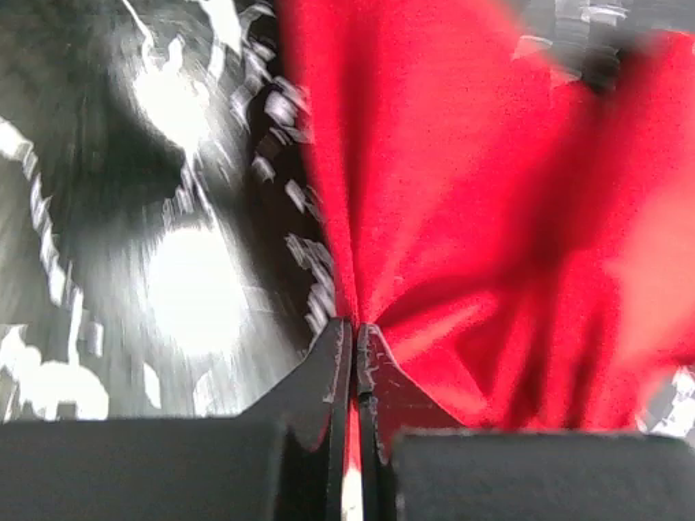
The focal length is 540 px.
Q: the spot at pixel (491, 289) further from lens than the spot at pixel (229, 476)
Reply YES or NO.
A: YES
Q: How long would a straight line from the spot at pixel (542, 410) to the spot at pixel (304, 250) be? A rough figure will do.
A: 5 inches
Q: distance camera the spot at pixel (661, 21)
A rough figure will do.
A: 10 inches
